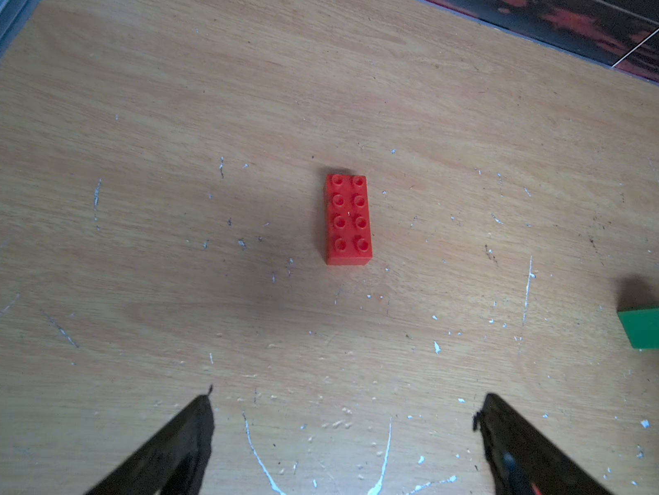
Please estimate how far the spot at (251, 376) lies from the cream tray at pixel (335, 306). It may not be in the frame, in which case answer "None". None
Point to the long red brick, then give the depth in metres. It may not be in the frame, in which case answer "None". (349, 218), 0.209 m
